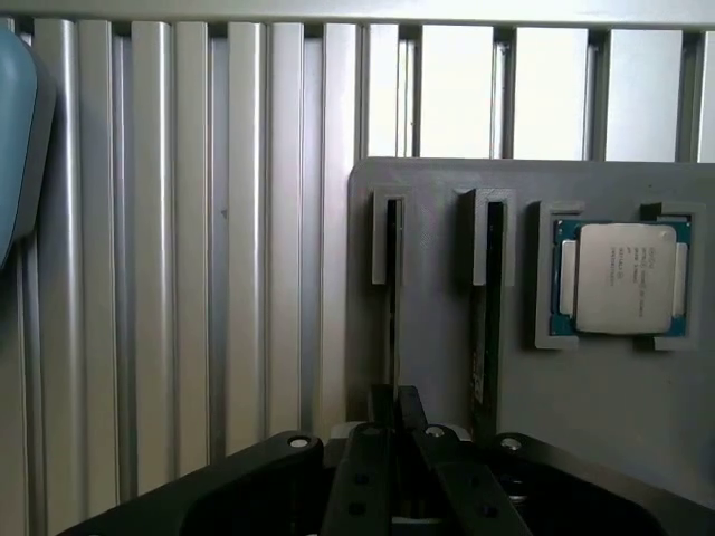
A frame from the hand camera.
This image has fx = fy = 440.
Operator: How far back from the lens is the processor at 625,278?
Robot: By my estimate, the processor at 625,278 is 16.6 cm from the camera.
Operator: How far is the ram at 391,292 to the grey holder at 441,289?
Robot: The distance from the ram at 391,292 to the grey holder at 441,289 is 2.2 cm.
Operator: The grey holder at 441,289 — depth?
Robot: In camera coordinates, the grey holder at 441,289 has a depth of 18.0 cm.
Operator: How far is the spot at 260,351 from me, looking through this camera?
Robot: The depth of the spot at 260,351 is 19.0 cm.
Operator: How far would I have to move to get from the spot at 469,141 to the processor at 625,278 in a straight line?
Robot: The processor at 625,278 lies at a distance from the spot at 469,141 of about 8.1 cm.
